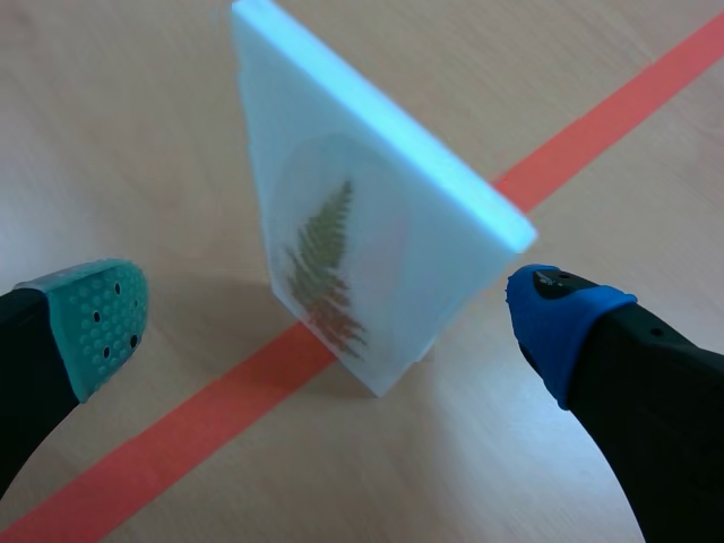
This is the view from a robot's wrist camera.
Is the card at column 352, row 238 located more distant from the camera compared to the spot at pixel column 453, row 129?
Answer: No
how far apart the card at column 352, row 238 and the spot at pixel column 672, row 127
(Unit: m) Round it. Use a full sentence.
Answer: The real-world distance between the card at column 352, row 238 and the spot at pixel column 672, row 127 is approximately 0.22 m.
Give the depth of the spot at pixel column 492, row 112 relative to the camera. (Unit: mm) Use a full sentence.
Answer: The depth of the spot at pixel column 492, row 112 is 219 mm.
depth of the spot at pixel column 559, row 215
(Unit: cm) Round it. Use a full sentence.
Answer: The spot at pixel column 559, row 215 is at a depth of 20 cm.
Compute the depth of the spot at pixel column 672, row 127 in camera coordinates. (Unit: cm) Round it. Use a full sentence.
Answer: The distance from the camera to the spot at pixel column 672, row 127 is 22 cm.
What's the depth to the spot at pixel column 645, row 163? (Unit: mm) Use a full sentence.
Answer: The estimated depth of the spot at pixel column 645, row 163 from the camera is 214 mm.
